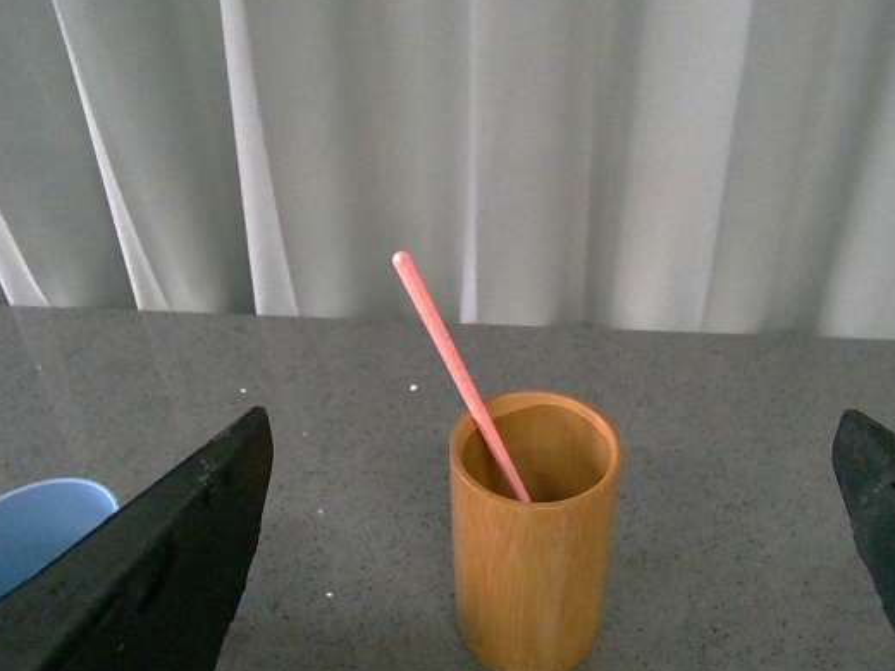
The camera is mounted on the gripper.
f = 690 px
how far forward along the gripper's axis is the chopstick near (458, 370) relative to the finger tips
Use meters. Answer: 0.189m from the fingertips.
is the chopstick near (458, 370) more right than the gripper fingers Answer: No
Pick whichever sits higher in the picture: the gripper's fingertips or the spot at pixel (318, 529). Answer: The gripper's fingertips are higher in the picture.
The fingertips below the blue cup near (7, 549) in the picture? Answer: No.
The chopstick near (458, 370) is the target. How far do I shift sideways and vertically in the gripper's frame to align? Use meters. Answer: The gripper should go 0.021m left and 0.138m down.
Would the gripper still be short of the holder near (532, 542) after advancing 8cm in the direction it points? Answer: Yes
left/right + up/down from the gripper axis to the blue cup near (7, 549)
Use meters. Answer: You'd move 0.241m left and 0.212m down.
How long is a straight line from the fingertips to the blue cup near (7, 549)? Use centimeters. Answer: That's about 35.1cm.
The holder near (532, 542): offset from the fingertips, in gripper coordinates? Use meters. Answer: You'd move 0.013m right, 0.183m down and 0.126m forward.
